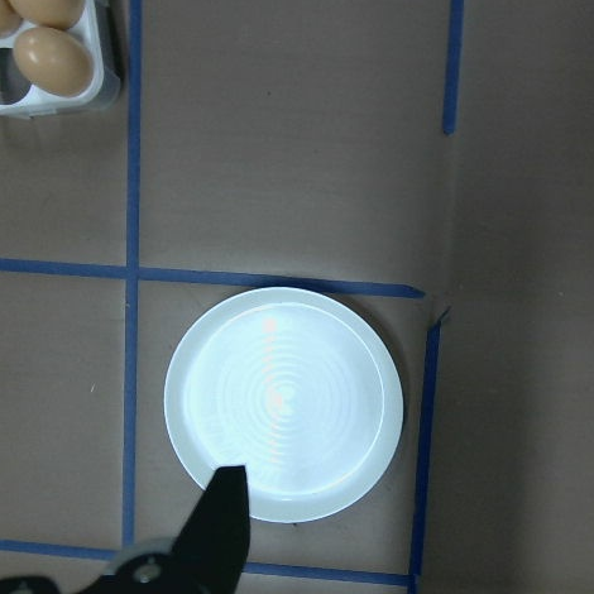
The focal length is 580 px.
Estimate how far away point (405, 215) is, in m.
0.445
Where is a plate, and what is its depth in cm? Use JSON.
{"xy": [284, 405], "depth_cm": 46.2}
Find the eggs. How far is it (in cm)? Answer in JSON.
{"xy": [52, 61], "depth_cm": 38.9}
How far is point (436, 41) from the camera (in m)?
0.430
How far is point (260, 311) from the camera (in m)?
0.451
